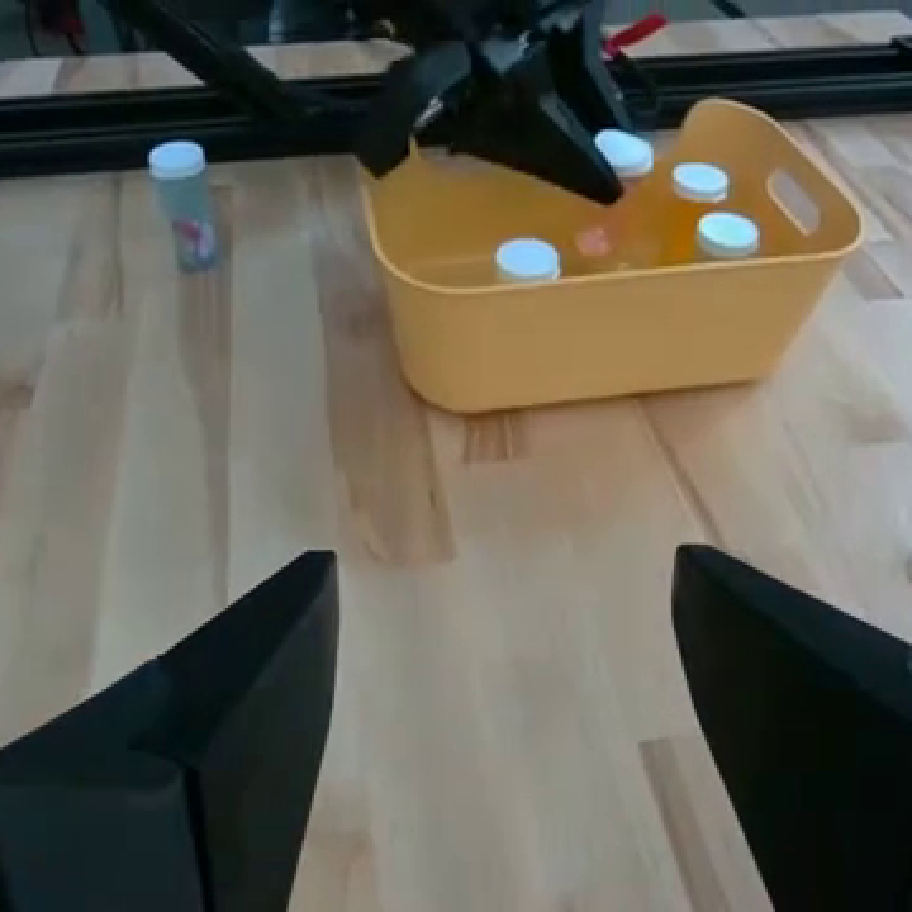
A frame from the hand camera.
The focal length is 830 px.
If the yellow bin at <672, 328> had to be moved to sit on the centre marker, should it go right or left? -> Left.
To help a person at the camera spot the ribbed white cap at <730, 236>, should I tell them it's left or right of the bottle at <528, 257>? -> Right.
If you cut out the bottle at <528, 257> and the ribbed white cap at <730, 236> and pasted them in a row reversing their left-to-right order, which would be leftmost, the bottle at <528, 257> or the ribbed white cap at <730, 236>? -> The ribbed white cap.
